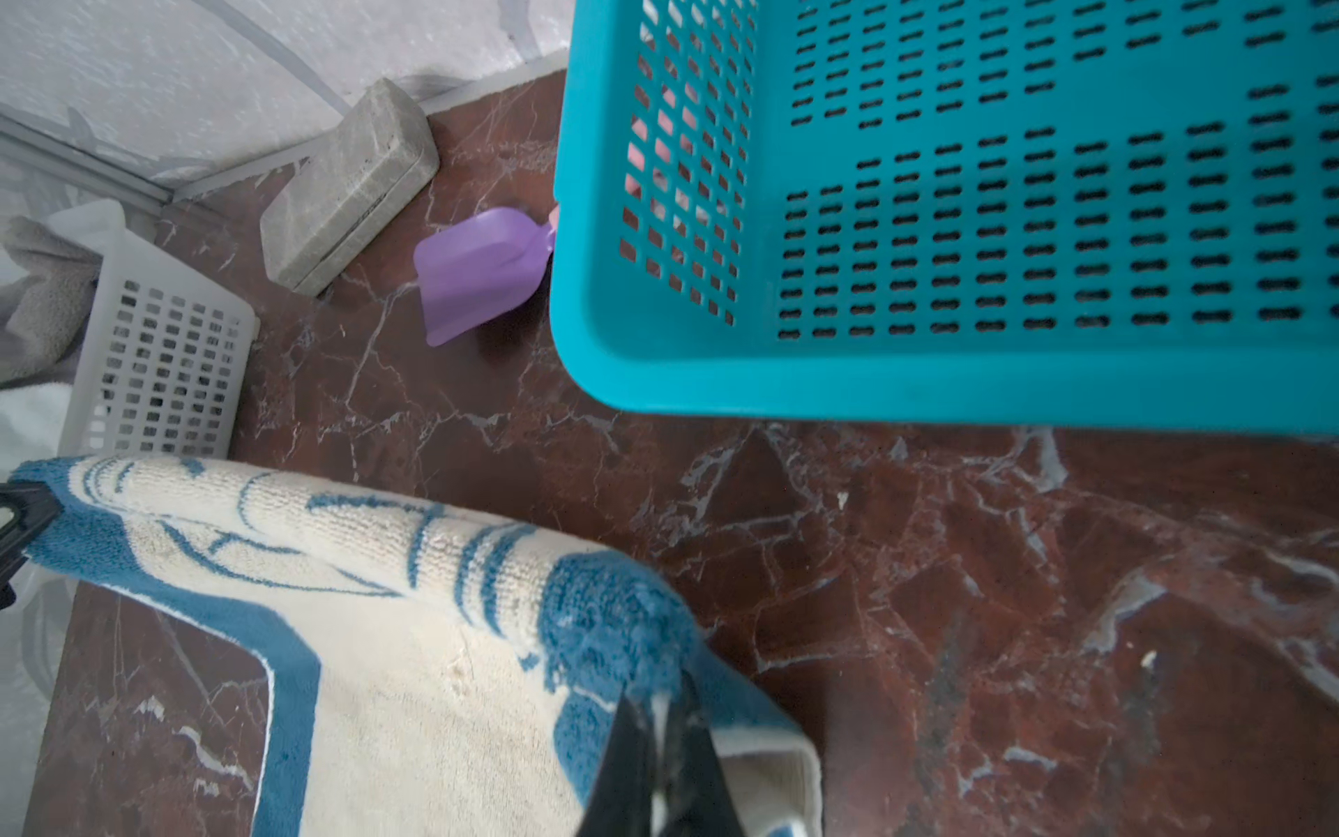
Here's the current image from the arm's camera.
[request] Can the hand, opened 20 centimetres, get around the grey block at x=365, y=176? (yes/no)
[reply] Yes
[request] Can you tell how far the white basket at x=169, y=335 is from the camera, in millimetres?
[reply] 352 millimetres
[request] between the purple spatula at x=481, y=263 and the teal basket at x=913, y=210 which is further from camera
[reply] The purple spatula
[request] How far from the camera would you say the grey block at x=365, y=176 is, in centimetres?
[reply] 32.5 centimetres
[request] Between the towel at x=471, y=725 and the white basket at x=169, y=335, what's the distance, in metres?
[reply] 0.353 metres
